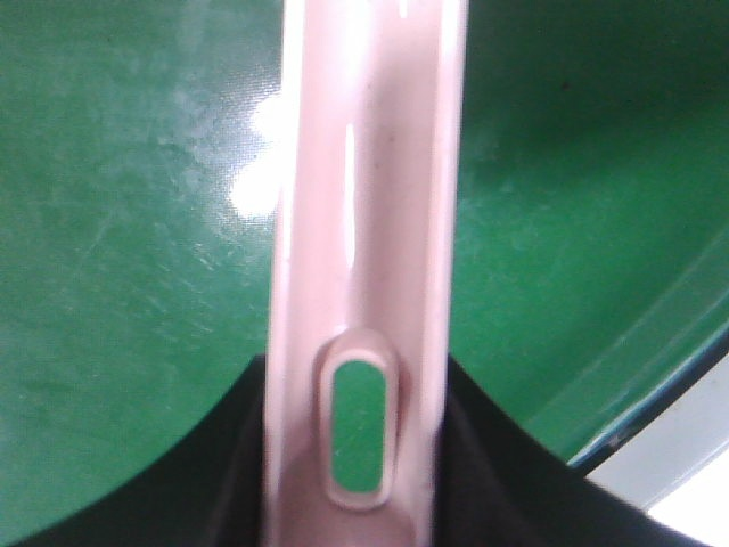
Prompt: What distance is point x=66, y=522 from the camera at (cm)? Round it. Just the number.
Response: 6

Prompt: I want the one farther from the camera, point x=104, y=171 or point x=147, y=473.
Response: point x=104, y=171

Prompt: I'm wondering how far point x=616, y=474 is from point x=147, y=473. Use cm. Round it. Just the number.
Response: 21

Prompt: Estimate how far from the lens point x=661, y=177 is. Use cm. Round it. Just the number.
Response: 19

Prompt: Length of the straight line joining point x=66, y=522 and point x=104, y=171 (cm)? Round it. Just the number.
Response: 18

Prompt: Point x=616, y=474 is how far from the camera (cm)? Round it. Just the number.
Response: 22

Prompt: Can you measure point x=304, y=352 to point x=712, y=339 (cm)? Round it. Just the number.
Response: 17

